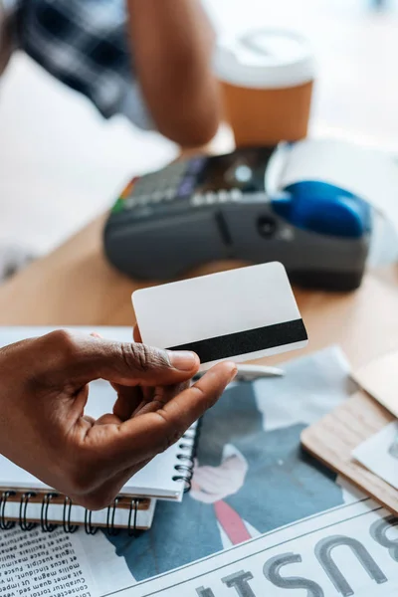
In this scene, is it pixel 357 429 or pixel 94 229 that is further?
pixel 94 229

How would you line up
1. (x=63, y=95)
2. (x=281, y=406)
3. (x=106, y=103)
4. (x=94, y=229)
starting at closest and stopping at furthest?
(x=281, y=406), (x=94, y=229), (x=106, y=103), (x=63, y=95)

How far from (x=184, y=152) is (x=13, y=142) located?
1304 millimetres

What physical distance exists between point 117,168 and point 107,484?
164 centimetres

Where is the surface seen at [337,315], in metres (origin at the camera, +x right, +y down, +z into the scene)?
(0.15, 0.02, 0.71)

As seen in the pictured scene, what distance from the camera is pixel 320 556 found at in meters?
0.48

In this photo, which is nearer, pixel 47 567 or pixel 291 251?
pixel 47 567

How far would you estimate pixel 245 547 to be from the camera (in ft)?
1.61

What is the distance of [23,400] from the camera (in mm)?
437

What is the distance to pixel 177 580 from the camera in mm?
475

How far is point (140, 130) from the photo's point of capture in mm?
1122

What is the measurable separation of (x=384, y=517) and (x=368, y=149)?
17.0 inches

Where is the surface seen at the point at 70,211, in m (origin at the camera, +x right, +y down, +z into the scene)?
(-0.35, -0.24, 1.81)

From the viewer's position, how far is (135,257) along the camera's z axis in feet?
2.48

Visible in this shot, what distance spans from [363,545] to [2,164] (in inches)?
71.6

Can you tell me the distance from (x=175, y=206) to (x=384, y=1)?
7.60ft

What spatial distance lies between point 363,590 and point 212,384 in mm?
177

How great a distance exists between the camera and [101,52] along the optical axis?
105 centimetres

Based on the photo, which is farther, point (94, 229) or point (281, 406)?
point (94, 229)

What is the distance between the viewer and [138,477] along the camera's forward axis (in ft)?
1.69

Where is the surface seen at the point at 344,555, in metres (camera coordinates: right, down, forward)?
(0.11, 0.19, 0.48)

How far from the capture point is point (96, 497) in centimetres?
43

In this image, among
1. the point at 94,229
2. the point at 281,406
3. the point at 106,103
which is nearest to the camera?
the point at 281,406
